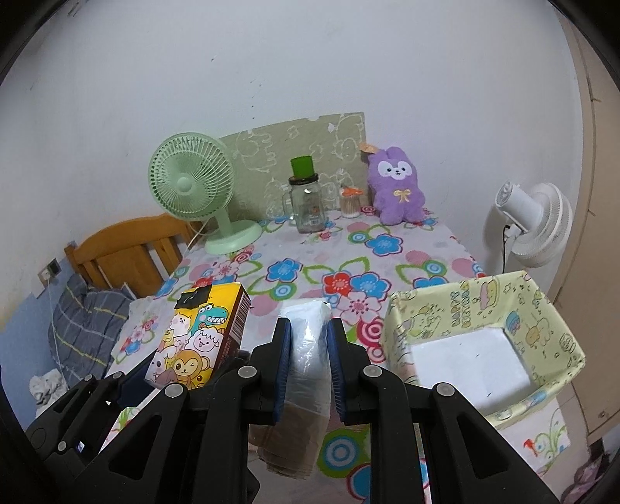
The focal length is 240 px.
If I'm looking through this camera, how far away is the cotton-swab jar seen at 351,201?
60.5 cm
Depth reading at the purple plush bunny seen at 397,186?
53.1 cm
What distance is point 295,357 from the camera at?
11.0 cm
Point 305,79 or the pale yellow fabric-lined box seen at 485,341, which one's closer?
the pale yellow fabric-lined box seen at 485,341
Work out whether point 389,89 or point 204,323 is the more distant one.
point 389,89
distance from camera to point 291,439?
9.1 cm
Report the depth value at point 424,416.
6.3 cm
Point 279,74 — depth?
48.6 cm
